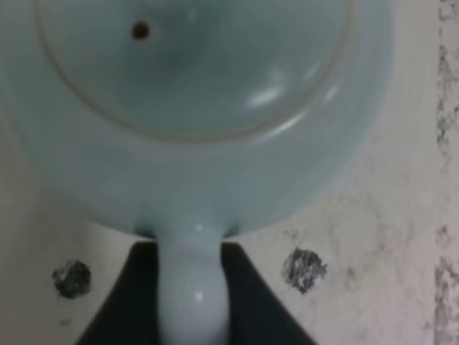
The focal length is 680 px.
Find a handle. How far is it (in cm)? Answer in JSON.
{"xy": [191, 311], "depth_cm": 9.1}
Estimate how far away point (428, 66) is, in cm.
18.9
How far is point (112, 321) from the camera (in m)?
0.092
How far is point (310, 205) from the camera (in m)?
0.183
